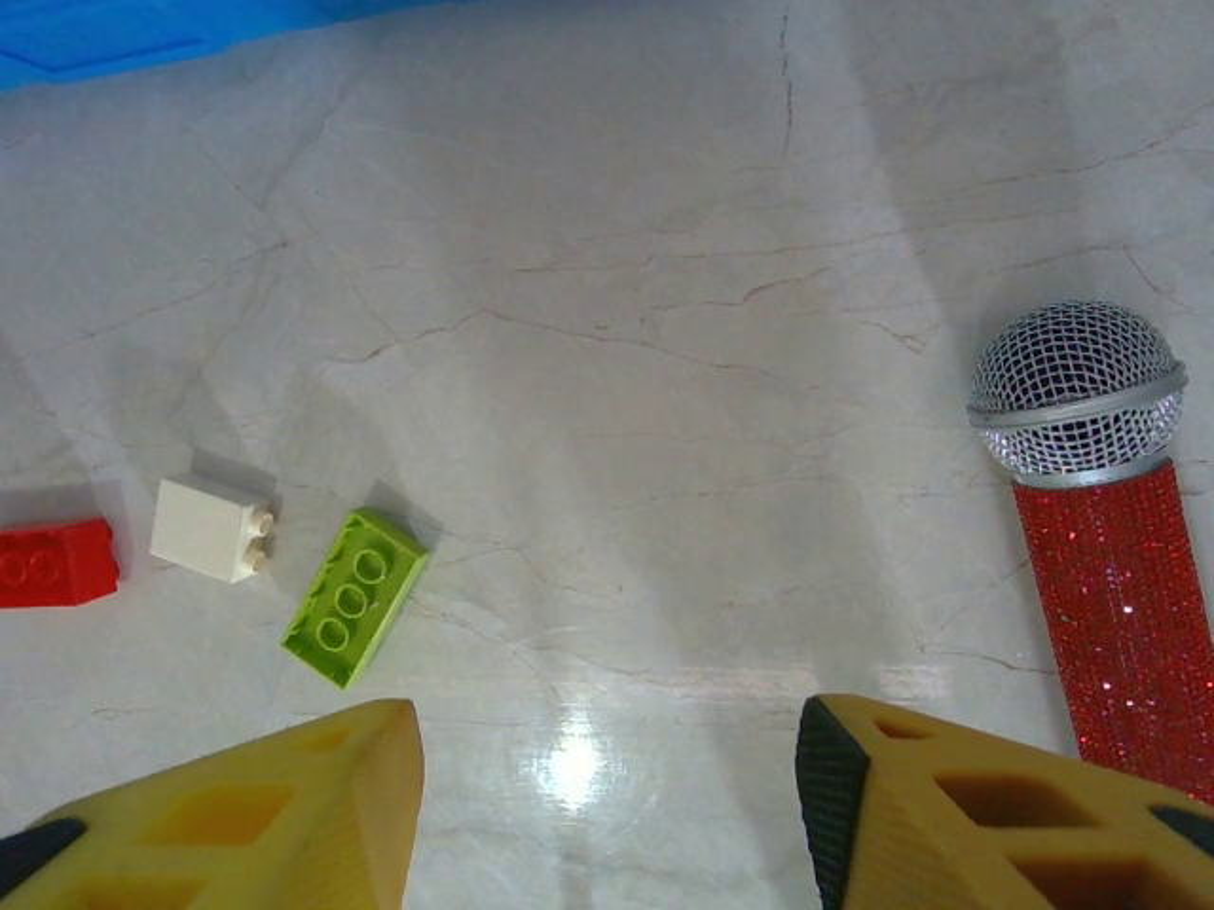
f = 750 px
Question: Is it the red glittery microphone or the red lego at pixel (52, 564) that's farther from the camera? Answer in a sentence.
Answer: I'd go with the red lego.

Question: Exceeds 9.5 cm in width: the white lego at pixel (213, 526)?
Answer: No

